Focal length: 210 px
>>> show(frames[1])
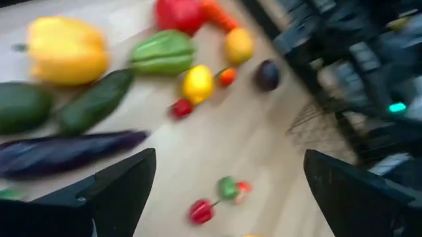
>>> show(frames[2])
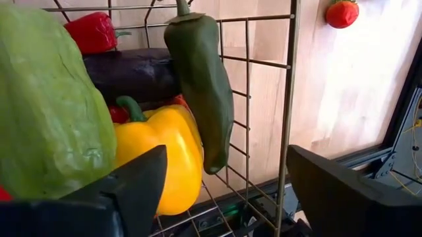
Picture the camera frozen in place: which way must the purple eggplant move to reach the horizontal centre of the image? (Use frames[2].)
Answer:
Right
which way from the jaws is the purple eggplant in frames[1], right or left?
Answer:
Left
